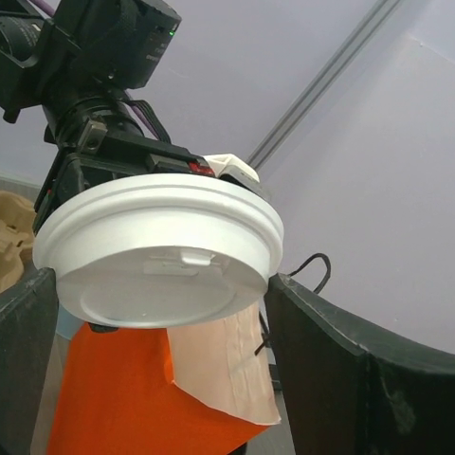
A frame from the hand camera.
1. Estimate the white lid's real width, not how big it looks in the image. Answer in cm. Round it.
About 8 cm.
2. What's the length of the vector from the white lid at x=159, y=244 to the bag at x=168, y=389? Answer in cm. Round it.
About 21 cm.
3. From where this photo was taken, how far away is the white lid? Answer in cm. Round it.
About 12 cm.
4. Depth to the bag, please. Answer in cm. Round it.
About 30 cm.
